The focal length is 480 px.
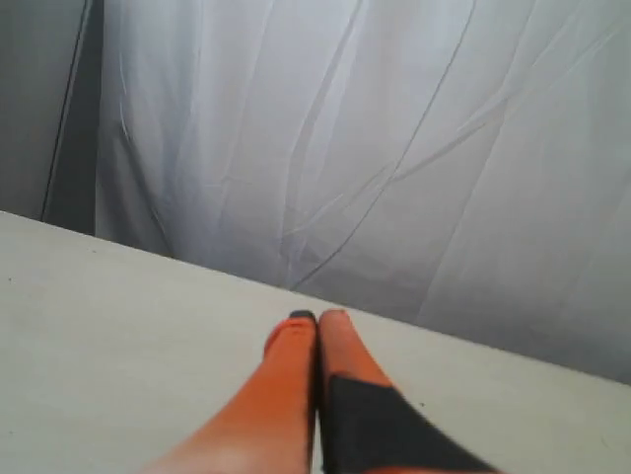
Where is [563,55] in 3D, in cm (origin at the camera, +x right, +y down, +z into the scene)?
(38.6, -24.6, 75.8)

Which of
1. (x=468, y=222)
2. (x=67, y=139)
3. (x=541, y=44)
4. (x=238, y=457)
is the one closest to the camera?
(x=238, y=457)

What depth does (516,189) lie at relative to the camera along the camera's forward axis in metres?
0.832

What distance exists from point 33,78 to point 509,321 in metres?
0.979

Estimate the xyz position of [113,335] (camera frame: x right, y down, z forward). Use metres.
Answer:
(-0.208, 0.125, 0.508)

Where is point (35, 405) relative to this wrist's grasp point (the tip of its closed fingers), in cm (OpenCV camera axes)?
(-22.7, 12.2, 27.8)

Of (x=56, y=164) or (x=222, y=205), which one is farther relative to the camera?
(x=56, y=164)

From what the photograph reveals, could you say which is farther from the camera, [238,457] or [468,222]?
[468,222]

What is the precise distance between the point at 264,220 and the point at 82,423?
483mm

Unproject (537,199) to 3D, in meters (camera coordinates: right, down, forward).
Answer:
(0.384, -0.026, 0.839)

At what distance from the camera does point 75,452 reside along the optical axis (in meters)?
0.370

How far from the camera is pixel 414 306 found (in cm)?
90.3

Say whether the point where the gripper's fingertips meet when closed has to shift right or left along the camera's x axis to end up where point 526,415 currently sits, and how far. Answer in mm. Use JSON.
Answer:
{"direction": "right", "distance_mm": 275}

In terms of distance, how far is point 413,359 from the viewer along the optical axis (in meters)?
0.669

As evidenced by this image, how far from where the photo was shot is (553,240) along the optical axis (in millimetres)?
865

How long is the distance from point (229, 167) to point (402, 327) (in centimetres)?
38.1

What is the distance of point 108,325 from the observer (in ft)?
1.709

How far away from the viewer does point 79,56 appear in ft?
3.029

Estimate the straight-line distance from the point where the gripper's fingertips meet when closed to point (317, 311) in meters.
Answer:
0.595

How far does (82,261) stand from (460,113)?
1.969 ft

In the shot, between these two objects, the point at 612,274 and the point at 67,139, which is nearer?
the point at 612,274

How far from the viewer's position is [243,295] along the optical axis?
0.677 metres

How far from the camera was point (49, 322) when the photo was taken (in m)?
0.495

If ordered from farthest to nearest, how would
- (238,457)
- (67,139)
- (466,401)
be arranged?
(67,139) > (466,401) > (238,457)

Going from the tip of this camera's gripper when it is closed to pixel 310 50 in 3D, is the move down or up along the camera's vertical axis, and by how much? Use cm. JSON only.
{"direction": "up", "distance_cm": 28.5}

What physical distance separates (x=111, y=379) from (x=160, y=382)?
4.3 cm

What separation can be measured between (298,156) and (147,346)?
40.4 centimetres
